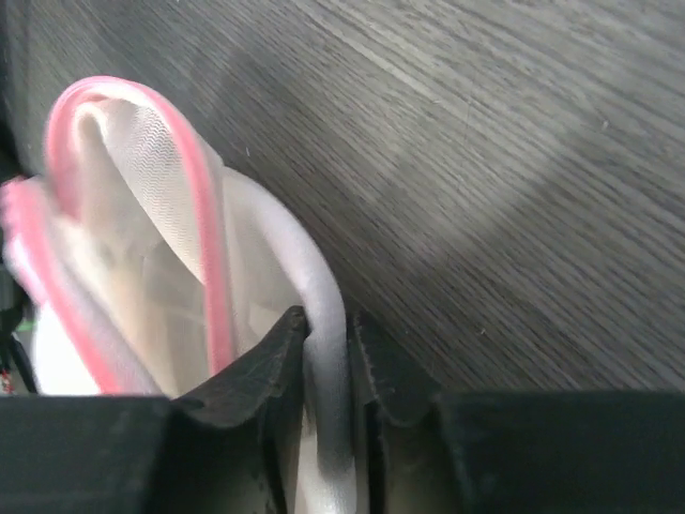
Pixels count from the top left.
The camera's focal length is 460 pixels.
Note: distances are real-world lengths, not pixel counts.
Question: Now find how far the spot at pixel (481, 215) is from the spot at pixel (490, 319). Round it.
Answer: Approximately 3 cm

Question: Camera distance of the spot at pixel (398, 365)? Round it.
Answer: Approximately 10 cm

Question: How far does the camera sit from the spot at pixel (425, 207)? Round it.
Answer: Approximately 12 cm

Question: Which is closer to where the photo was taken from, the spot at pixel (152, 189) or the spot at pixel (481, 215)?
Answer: The spot at pixel (481, 215)

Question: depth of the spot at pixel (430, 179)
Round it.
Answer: Approximately 12 cm

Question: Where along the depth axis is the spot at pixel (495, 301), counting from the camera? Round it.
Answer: Approximately 12 cm

